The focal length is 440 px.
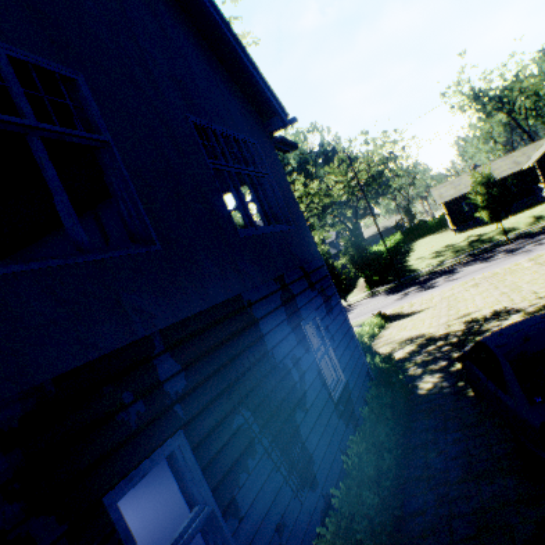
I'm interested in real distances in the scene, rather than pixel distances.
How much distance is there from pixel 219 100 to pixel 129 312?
5744 mm

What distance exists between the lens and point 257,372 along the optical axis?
5941mm

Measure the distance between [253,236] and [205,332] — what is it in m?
2.69

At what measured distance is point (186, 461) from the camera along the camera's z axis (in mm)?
4194

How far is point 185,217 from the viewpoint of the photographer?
591cm

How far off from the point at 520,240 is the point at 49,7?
3418 centimetres

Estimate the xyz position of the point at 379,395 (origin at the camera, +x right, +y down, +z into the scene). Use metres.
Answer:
(2.46, 2.81, 9.79)

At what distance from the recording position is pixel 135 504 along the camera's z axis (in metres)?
10.6

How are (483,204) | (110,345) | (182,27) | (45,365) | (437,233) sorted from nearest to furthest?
(45,365) < (110,345) < (182,27) < (483,204) < (437,233)

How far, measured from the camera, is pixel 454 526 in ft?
18.4

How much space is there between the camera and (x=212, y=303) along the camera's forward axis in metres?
5.67

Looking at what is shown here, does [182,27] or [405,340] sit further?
[405,340]

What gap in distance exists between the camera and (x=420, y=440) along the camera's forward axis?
322 inches

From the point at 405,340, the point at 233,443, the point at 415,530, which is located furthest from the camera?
the point at 405,340

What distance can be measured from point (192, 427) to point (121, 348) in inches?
41.7

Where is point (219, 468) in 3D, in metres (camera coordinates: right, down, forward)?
(-0.50, 1.97, 4.54)

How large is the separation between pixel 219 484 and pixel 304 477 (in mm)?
1821

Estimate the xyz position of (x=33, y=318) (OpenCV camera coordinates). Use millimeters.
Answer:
(-1691, 337, 3482)

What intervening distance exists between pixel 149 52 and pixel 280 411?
552 cm

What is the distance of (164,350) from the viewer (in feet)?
14.9

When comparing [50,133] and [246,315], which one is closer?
[50,133]

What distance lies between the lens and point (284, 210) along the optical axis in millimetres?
9757
